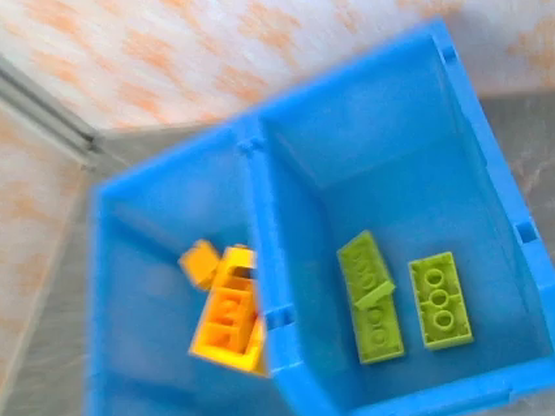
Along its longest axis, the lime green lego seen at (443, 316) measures 6.8 cm.
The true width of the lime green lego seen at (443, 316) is 3.2 cm.
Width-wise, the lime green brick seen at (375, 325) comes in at 3.2 cm.
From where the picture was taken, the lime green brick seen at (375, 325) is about 37.9 cm away.
